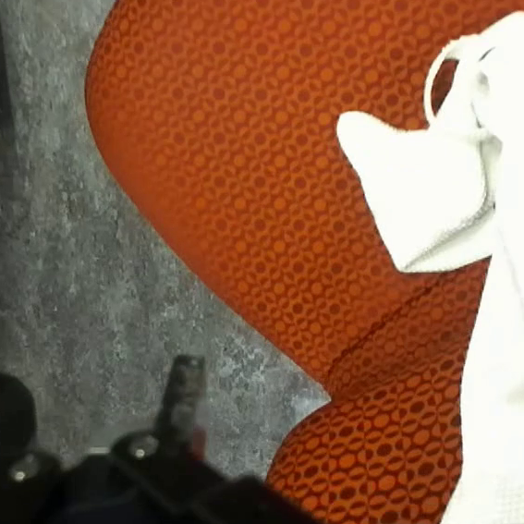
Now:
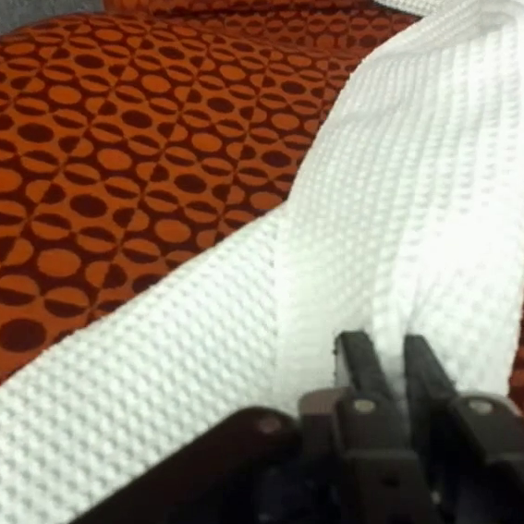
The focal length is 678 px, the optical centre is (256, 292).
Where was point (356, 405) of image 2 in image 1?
on the gripper
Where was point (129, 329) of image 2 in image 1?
out of view
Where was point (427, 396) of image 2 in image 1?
on the gripper
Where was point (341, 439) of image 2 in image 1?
on the gripper
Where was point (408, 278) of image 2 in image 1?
out of view
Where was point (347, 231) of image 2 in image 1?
hidden
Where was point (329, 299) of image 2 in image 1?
out of view
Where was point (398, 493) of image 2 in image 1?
on the gripper
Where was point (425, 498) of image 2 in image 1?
on the gripper
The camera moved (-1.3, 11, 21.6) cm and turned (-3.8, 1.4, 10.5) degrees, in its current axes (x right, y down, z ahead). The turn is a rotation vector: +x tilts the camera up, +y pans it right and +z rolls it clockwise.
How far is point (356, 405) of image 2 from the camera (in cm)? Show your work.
Match in image 1: it moves with the camera, so can't triangulate
Estimated depth ~ 12.7 cm
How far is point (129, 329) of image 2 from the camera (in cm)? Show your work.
Match in image 1: out of view, so can't triangulate
Estimated depth ~ 18.3 cm
